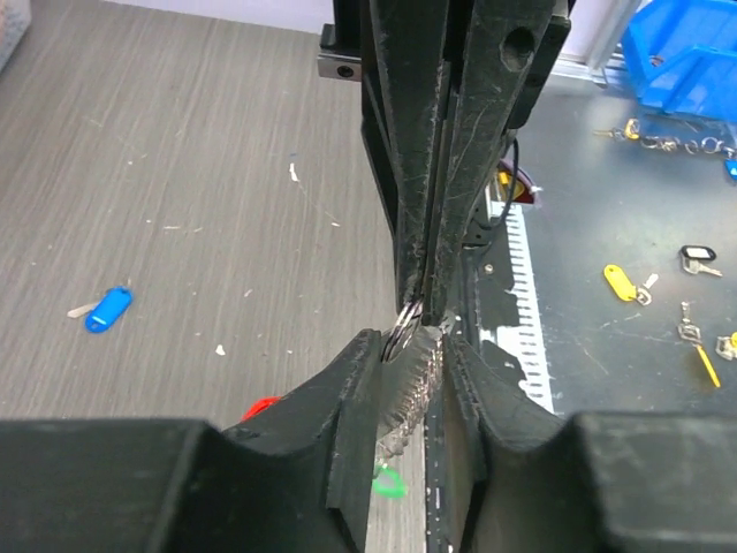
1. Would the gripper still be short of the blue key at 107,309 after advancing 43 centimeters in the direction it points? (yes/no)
no
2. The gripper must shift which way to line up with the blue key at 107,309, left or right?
left
